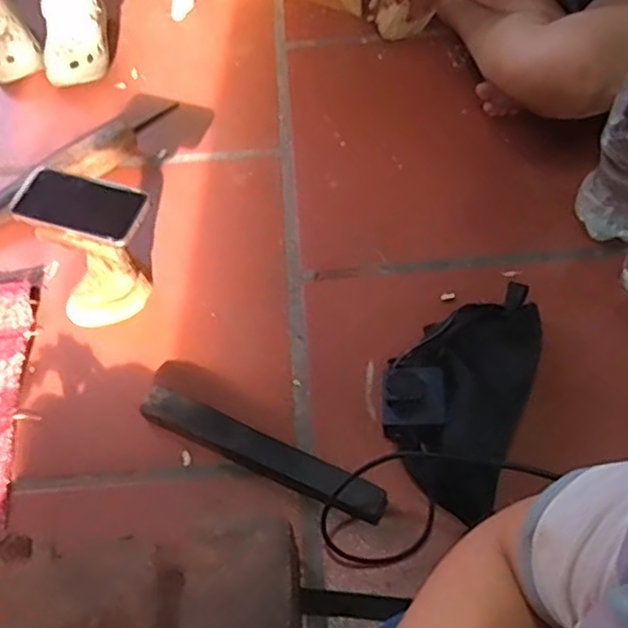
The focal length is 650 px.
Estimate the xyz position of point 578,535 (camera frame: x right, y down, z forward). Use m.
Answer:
(0.126, 0.106, 0.311)

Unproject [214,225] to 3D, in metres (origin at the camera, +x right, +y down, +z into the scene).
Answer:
(-0.142, -0.126, 0.929)

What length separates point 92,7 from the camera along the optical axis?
109.4 cm

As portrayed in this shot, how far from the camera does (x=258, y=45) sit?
3.809 feet

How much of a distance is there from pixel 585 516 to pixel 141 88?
39.89 inches

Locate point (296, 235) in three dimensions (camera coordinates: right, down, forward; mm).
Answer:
(-25, -112, 926)

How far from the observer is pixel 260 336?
84.4cm

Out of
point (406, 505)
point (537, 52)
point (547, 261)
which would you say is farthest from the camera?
point (547, 261)

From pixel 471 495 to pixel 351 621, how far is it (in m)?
0.181

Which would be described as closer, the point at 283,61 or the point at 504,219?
the point at 504,219

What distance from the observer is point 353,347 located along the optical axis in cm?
82.7

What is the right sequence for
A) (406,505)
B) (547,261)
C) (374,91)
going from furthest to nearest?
1. (374,91)
2. (547,261)
3. (406,505)

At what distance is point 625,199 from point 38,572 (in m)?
0.808

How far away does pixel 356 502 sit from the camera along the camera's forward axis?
70.4 cm

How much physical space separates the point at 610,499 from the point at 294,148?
0.806 metres

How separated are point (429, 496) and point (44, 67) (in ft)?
2.966

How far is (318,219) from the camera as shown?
94.1 cm

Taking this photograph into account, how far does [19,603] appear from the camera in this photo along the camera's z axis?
0.599 metres

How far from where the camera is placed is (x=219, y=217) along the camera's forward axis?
3.075 feet

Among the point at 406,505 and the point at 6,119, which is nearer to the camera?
the point at 406,505

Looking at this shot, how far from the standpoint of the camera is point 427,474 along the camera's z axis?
2.335 feet

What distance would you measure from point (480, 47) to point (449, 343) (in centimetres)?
47.3

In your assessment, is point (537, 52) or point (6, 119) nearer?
point (537, 52)
